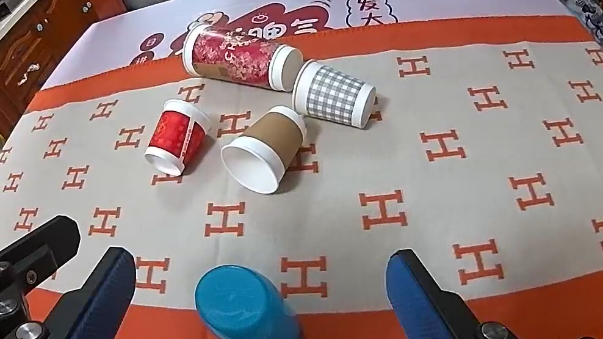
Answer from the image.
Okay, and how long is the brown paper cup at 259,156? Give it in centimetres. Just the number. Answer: 10.3
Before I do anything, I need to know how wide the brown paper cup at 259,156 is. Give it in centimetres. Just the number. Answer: 6.2
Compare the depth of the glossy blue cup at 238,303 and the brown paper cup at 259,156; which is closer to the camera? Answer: glossy blue cup
